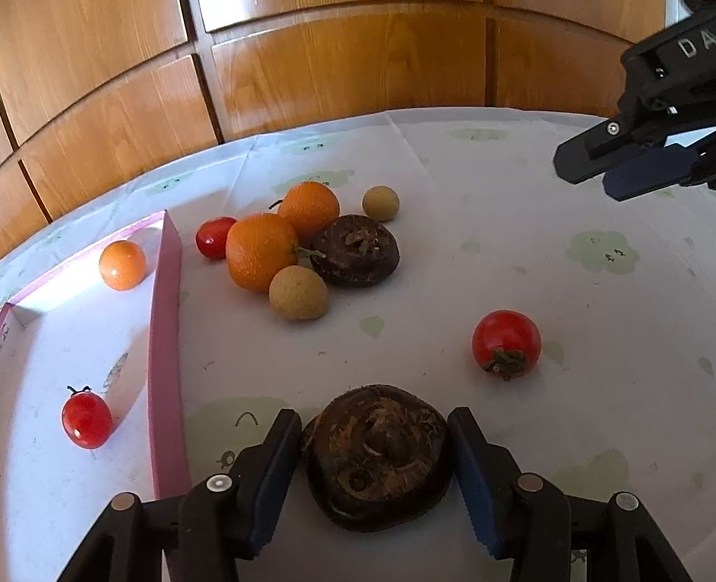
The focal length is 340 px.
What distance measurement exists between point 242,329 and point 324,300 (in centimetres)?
4.5

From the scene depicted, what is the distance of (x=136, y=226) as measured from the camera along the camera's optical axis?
0.690ft

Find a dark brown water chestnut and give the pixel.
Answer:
(356,250)

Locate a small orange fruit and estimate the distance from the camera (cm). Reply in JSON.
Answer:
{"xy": [122, 264], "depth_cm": 18.0}

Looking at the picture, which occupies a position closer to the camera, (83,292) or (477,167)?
(83,292)

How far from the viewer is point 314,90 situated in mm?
397

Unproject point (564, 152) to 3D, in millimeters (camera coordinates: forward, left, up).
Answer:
(118, -87, 62)

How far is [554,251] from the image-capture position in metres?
0.181

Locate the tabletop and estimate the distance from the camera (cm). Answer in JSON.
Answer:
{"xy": [626, 328], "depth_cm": 13.4}

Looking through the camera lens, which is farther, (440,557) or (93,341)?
(93,341)

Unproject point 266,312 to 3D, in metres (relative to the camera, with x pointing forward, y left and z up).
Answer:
(0.169, 0.046, -0.011)

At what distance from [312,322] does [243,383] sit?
0.141 feet

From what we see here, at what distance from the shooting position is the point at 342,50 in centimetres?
36.2

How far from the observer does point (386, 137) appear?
0.332 metres

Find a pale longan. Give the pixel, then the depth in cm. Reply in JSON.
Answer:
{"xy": [297, 292], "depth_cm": 15.0}

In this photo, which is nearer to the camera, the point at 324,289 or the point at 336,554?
the point at 336,554

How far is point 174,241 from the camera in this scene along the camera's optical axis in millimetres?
210

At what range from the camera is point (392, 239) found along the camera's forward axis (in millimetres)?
173

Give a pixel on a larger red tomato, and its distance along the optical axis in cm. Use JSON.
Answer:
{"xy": [506, 344], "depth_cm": 11.4}

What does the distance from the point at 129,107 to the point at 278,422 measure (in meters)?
0.495

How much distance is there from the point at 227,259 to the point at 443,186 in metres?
0.166

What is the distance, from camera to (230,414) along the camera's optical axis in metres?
0.127

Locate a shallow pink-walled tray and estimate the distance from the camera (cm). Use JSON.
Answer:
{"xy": [167, 328], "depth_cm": 14.8}
